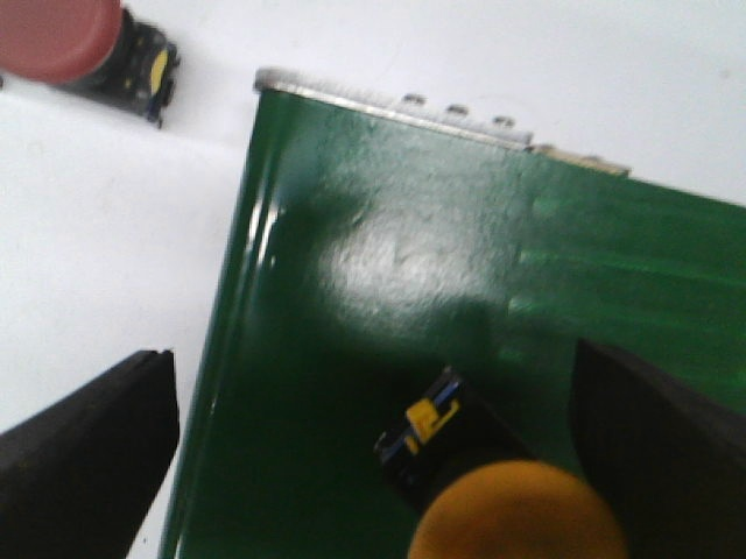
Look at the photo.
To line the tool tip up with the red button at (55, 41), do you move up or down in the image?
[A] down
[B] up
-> B
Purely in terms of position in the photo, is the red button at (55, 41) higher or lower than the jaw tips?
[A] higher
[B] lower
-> A
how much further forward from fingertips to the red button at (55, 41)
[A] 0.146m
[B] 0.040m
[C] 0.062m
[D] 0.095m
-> C
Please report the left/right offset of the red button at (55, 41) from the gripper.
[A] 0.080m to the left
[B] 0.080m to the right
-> A
